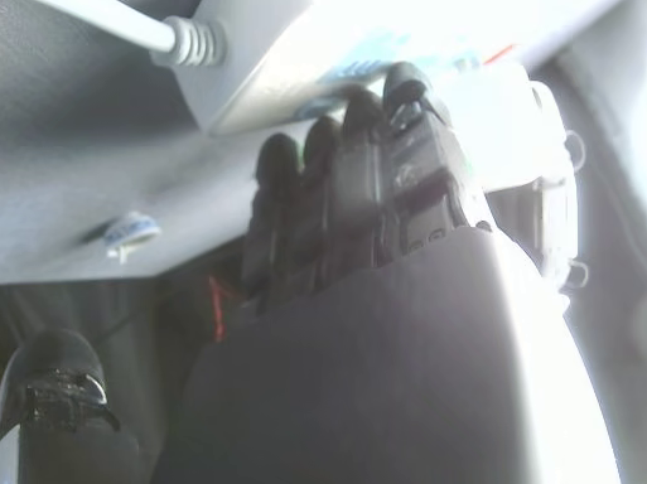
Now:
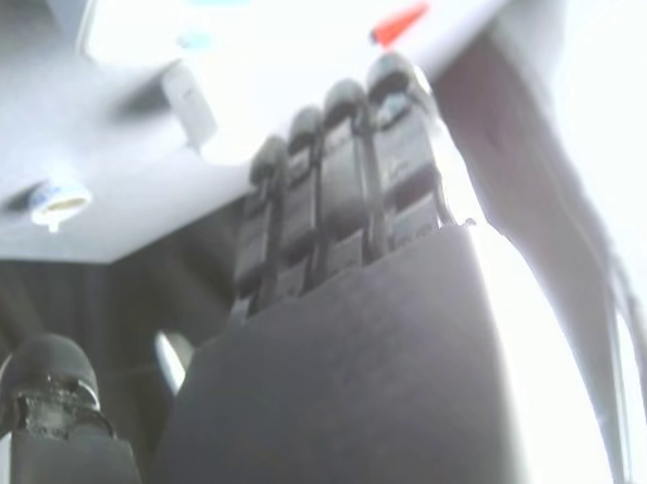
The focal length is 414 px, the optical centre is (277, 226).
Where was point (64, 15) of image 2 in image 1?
[200, 96]
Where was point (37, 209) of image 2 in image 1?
[111, 244]
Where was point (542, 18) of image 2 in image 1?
[620, 47]
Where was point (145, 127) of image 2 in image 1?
[222, 166]
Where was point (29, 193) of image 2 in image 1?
[104, 228]
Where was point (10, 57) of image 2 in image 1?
[122, 120]
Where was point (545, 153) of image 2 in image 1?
[612, 185]
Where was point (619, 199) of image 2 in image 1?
out of view
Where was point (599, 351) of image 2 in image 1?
out of view
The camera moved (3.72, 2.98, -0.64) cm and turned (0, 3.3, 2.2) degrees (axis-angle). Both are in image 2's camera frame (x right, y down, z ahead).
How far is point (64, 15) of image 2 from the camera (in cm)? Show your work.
Same point in image 1: (200, 96)
Lens distortion: small
Without the rotation = (200, 96) rotated by (0, -3.3, -2.2) degrees = (170, 98)
Parallax in x = 170 - 64 = 106 px
Pixels from centre = 170 - 277 = -107 px
Depth = (focal length * move right - pixels from centre * move ahead) / parallax = (414 * 3.72 - (-107) * (-0.64)) / 106 = (1540.08 - 68.48) / 106 = 1471.6 / 106 = 13.9 cm
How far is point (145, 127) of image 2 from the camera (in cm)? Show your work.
Same point in image 1: (222, 166)
Lens distortion: small
Without the rotation = (222, 166) rotated by (0, -3.3, -2.2) degrees = (195, 168)
Parallax in x = 195 - 145 = 50 px
Pixels from centre = 195 - 277 = -82 px
Depth = (focal length * move right - pixels from centre * move ahead) / parallax = (414 * 3.72 - (-82) * (-0.64)) / 50 = (1540.08 - 52.48) / 50 = 1487.6 / 50 = 29.8 cm
